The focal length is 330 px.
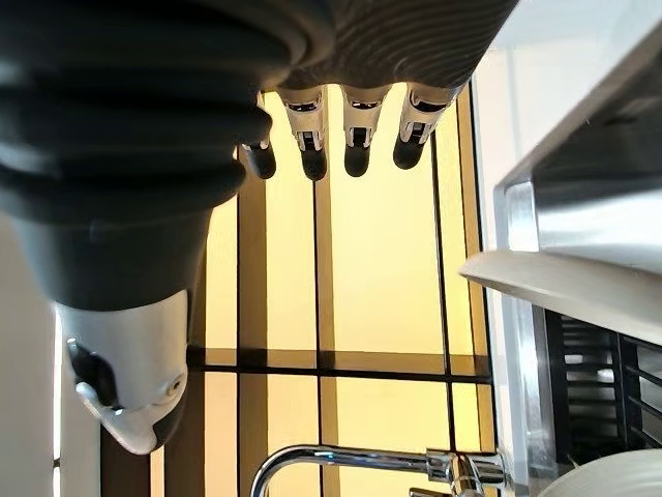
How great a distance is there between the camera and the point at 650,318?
0.158m

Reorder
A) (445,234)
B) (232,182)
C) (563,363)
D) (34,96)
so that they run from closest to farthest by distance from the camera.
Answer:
(34,96)
(232,182)
(563,363)
(445,234)

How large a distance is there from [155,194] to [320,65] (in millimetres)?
54

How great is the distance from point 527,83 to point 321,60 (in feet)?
1.327

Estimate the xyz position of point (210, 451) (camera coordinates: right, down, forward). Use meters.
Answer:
(-0.244, 0.437, 0.764)

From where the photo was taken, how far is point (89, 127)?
0.048 metres

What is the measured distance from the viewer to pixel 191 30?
0.153 feet

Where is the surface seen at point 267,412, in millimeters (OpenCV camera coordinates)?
(-110, 338, 747)

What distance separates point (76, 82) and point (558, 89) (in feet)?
1.231

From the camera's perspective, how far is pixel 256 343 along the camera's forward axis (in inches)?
30.07

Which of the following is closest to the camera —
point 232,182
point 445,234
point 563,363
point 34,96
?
point 34,96

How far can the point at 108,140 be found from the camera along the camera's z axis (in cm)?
4.9

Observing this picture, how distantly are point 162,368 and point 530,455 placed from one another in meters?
0.546

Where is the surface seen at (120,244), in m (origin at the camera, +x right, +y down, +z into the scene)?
(-0.034, -0.003, 0.058)

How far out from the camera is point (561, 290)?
18.2 centimetres

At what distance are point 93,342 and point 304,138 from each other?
0.388ft

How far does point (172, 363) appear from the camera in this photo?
0.252 feet

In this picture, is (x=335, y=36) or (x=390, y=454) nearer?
(x=335, y=36)

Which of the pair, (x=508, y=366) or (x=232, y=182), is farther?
(x=508, y=366)

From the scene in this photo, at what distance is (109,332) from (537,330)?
522 millimetres

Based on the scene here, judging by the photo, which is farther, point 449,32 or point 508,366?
point 508,366

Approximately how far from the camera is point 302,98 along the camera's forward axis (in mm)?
114

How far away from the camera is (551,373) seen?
448 mm
